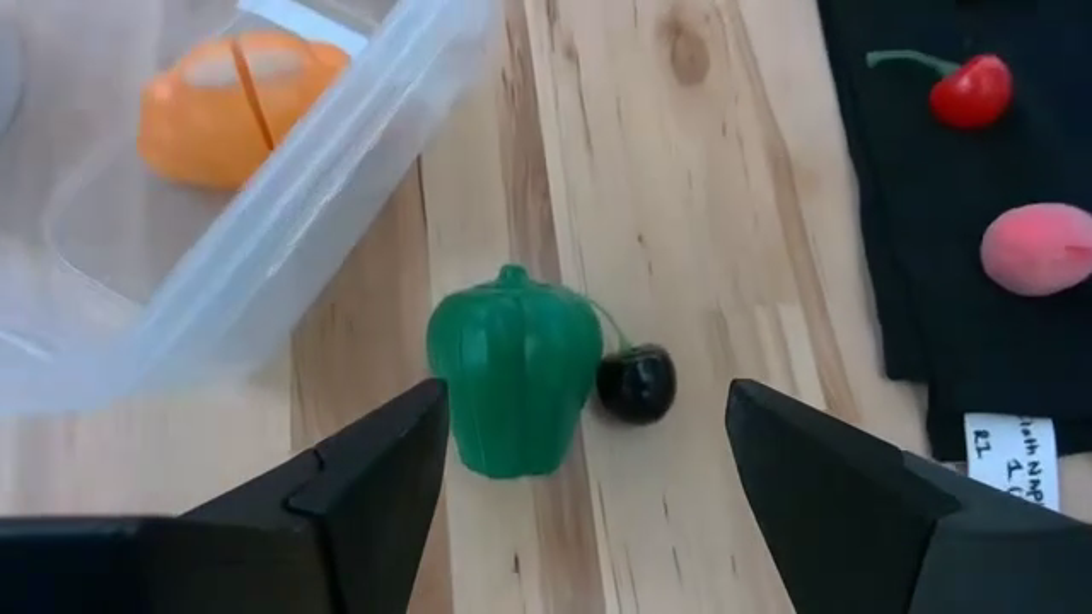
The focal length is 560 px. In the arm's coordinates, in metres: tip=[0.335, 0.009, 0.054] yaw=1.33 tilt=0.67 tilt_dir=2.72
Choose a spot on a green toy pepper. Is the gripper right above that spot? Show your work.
Green toy pepper: pixel (514, 391)
Spot straight below the gripper: (566, 430)
Gap right in the image ≈ -0.014 m
Gap up in the image ≈ 0.008 m
Image right, in the arm's axes = (cos(yaw), sin(yaw)) = (cos(1.33), sin(1.33)) = (0.238, 0.971)
Image up, in the arm's axes = (-sin(yaw), cos(yaw)) = (-0.971, 0.238)
Move = gap right × image right + gap up × image up = -0.014 × (0.238, 0.971) + 0.008 × (-0.971, 0.238) = (-0.011, -0.012) m
Goal = tip + move = (0.335, 0.009) + (-0.011, -0.012) = (0.324, -0.003) m
Length of the move = √((-0.011)² + (-0.012)²) = 0.016 m
Lined up (within 0.02 m)? 0.016 < 0.02, so yes
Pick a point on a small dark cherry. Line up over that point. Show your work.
Small dark cherry: pixel (635, 384)
Spot straight below the gripper: (566, 430)
Gap right in the image ≈ 0.023 m
Gap up in the image ≈ 0.015 m
Image right, in the arm's axes = (cos(yaw), sin(yaw)) = (cos(1.33), sin(1.33)) = (0.238, 0.971)
Image up, in the arm's axes = (-sin(yaw), cos(yaw)) = (-0.971, 0.238)
Move = gap right × image right + gap up × image up = 0.023 × (0.238, 0.971) + 0.015 × (-0.971, 0.238) = (-0.009, 0.026) m
Goal = tip + move = (0.335, 0.009) + (-0.009, 0.026) = (0.326, 0.035) m
Length of the move = √((-0.009)² + 0.026²) = 0.028 m
Lined up to begin with (within 0.02 m)? 0.028 ≥ 0.02, so no
